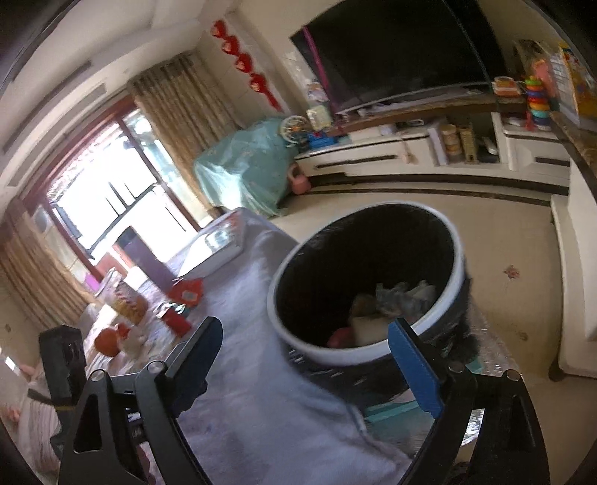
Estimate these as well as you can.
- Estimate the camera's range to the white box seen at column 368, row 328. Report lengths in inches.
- 9.5 inches
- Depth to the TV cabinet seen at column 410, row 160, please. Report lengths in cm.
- 103.9 centimetres
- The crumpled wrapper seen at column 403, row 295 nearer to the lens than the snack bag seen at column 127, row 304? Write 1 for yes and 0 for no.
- 1
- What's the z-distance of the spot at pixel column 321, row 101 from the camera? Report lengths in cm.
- 143.6 centimetres
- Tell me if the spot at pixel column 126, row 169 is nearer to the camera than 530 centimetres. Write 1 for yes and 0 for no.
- 1
